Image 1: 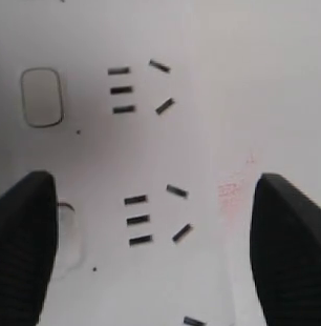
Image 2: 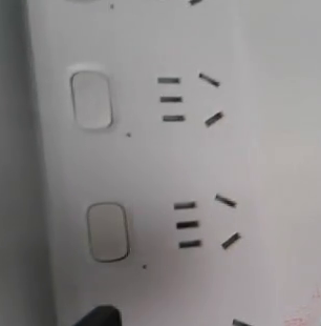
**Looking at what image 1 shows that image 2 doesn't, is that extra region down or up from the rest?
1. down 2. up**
1. down

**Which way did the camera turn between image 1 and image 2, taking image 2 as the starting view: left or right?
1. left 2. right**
2. right

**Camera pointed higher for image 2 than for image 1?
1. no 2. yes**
2. yes

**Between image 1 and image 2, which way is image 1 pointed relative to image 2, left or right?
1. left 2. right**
2. right

